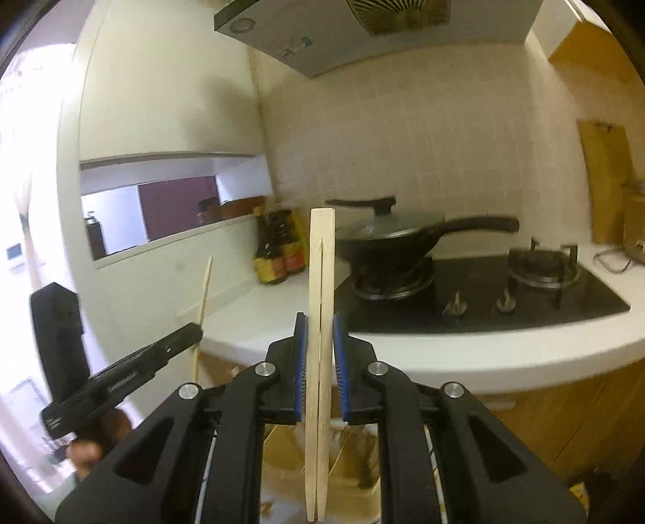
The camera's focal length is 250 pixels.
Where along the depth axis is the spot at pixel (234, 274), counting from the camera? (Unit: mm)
799
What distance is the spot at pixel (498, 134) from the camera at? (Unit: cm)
58.6
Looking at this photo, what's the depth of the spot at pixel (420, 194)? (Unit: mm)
783
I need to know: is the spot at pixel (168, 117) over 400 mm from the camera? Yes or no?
Yes.
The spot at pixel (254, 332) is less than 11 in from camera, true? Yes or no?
No.
